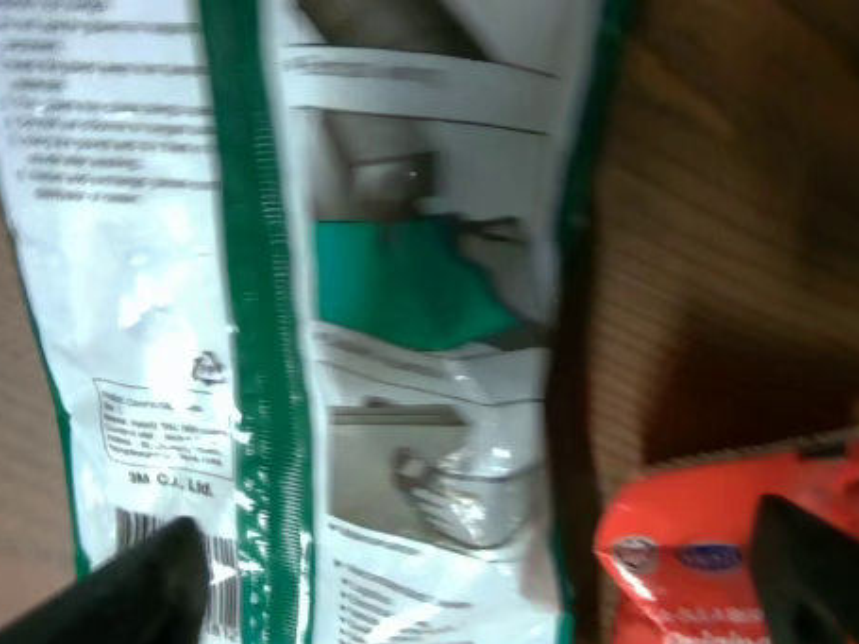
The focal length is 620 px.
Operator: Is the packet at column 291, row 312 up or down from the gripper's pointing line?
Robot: Shift up.
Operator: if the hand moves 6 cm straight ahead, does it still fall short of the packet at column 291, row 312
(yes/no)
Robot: no
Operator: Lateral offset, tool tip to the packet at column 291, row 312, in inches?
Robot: I'd say 1.3 in to the left.
